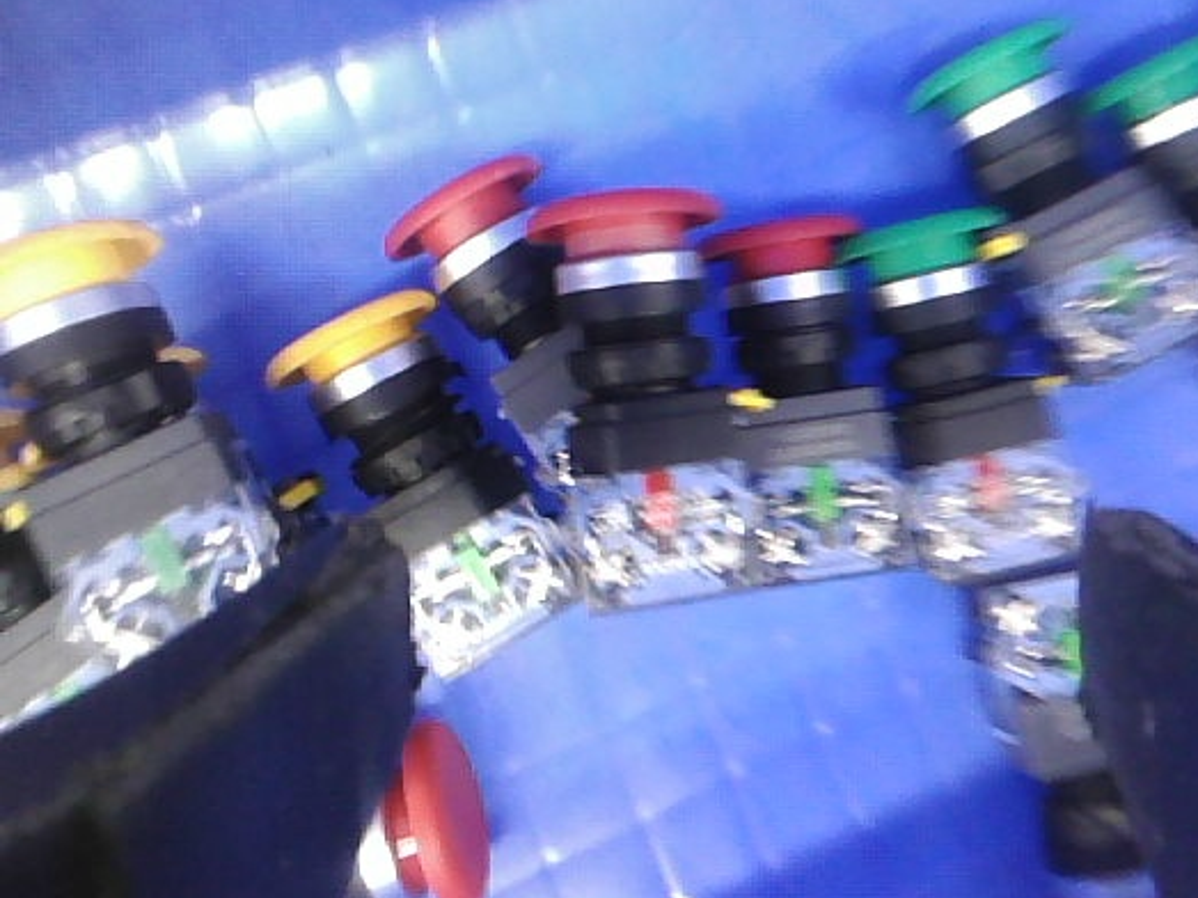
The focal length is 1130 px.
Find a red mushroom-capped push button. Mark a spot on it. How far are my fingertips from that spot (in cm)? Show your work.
Where the fingertips would meet: pixel (731, 659), depth ≈ 11.6 cm
Red mushroom-capped push button: pixel (486, 195), depth ≈ 23.4 cm
Ahead = object depth - fingertip depth = 23.4 - 11.6 = 11.8 cm
Right of the fingertips ≈ -5.1 cm
Down from the fingertips ≈ -6.2 cm
Straight-line distance = √(ahead² + right² + down²) = √(11.8² + (-5.1)² + (-6.2)²) = 14.3 cm
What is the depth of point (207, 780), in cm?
7.6
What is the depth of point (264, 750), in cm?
8.5
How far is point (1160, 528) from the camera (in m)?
0.11
